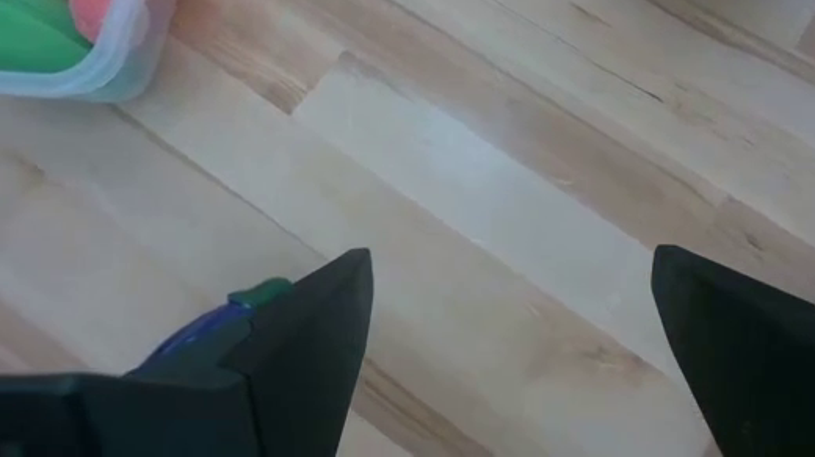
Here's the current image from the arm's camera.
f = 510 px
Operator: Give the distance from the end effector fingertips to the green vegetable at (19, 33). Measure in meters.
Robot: I estimate 0.229 m.
